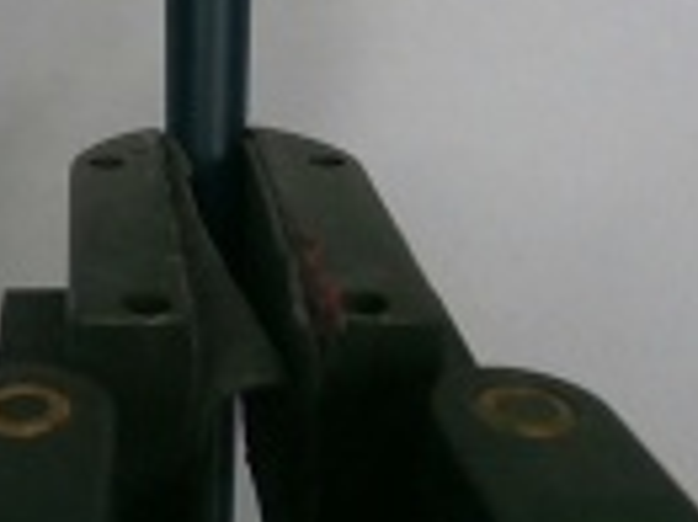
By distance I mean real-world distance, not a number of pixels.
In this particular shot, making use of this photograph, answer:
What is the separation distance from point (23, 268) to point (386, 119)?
0.05 metres

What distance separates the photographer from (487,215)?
0.473 ft

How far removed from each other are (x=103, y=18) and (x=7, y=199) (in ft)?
0.08

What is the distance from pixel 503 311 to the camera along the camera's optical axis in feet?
0.47

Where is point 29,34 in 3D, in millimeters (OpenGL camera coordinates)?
(-37, 26, -129)

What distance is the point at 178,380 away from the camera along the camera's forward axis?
0.241ft

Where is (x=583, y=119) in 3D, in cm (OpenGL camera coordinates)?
(2.7, 1.7, -14.8)

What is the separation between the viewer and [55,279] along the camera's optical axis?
0.13 metres

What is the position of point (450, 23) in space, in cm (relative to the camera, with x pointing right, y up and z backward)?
(1.1, 2.9, -14.3)

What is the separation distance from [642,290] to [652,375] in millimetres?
10

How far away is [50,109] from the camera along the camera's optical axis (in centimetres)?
13.0

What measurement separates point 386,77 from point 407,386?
70 millimetres

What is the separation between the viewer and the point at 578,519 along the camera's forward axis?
0.07 metres

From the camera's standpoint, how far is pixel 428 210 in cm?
14.2

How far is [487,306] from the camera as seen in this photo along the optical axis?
0.14 meters

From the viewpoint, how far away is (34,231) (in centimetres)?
12.9
